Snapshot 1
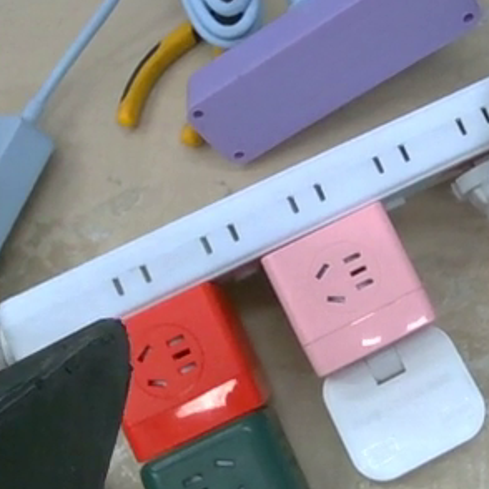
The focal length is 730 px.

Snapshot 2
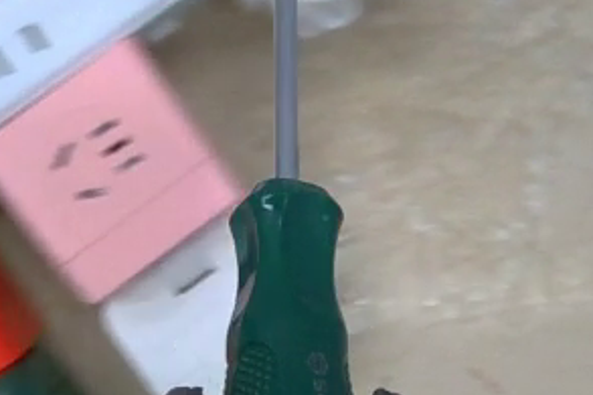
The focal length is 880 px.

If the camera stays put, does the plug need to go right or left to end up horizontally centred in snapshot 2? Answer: right
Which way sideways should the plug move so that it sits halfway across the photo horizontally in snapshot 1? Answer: left
